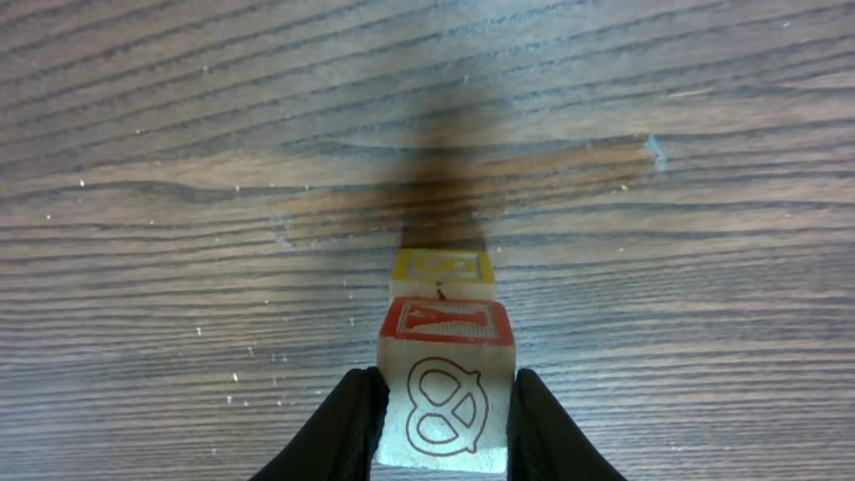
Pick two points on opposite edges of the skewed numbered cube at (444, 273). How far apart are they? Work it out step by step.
Actual size ≈ 2.9 cm
Edges: (393, 273), (492, 273)
Apparent size = 492 - 393 = 99 px
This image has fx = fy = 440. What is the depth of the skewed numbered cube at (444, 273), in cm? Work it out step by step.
Distance from the camera = focal length × actual size / apparent size = 440 × 2.9 / 99 = 12.9 cm
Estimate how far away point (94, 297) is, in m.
0.162
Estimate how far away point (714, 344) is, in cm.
15.5
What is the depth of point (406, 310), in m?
0.104
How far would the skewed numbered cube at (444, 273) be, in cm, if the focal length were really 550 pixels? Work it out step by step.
Distance from the camera = focal length × actual size / apparent size = 550 × 2.9 / 99 = 16.1 cm
